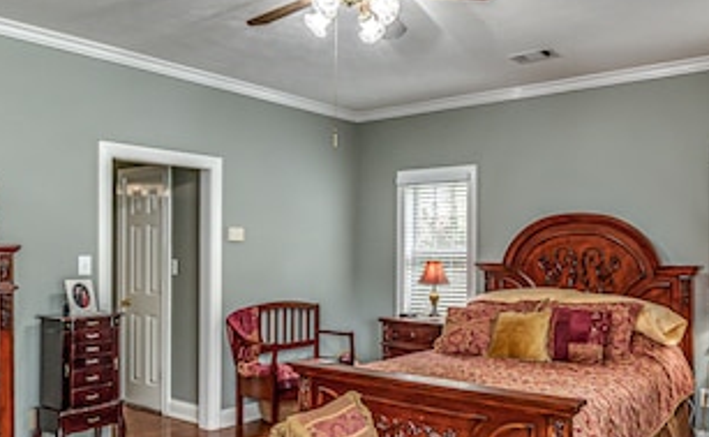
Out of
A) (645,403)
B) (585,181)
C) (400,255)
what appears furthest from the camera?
(400,255)

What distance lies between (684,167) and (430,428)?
9.36 feet

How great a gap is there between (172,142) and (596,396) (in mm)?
3504

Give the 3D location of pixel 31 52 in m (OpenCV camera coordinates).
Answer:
(-1.98, -1.00, 4.51)

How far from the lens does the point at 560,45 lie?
179 inches

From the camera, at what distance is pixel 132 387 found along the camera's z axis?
20.6 ft

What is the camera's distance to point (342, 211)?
6660 millimetres

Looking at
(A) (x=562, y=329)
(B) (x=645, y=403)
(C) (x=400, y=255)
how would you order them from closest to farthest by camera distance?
(B) (x=645, y=403), (A) (x=562, y=329), (C) (x=400, y=255)

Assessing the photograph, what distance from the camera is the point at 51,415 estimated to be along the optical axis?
423 centimetres

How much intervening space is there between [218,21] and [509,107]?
2583 mm

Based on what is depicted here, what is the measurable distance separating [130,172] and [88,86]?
176 centimetres

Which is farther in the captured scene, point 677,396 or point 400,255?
point 400,255

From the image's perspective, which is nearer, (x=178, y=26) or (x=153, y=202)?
(x=178, y=26)

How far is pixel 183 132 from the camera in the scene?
5.32 meters

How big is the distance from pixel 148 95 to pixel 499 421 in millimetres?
3449

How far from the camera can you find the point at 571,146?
540cm

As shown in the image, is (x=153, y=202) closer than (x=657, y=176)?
No

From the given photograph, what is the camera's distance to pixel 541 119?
5.59 metres

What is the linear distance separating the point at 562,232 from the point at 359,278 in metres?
2.15

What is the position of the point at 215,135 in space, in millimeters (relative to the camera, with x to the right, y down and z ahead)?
(-1064, -625, 5546)

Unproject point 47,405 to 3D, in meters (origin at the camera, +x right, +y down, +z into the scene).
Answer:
(-1.89, 1.17, 4.29)

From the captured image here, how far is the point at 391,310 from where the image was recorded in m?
6.43

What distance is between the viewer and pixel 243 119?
18.9 feet
